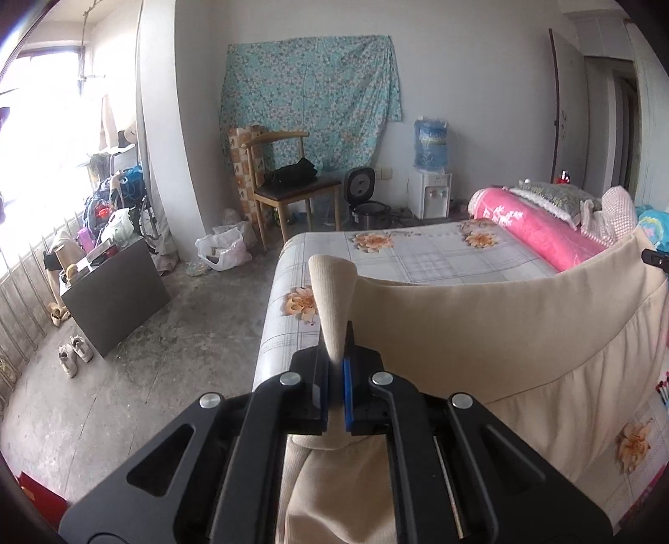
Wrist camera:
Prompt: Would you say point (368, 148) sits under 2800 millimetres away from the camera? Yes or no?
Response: yes

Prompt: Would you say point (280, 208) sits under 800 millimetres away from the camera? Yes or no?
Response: no

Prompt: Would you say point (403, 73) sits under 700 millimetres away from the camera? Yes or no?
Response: no

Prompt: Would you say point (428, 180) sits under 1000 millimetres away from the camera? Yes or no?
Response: no

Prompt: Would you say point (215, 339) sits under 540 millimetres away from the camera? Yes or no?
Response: no

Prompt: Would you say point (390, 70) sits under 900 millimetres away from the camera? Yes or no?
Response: no

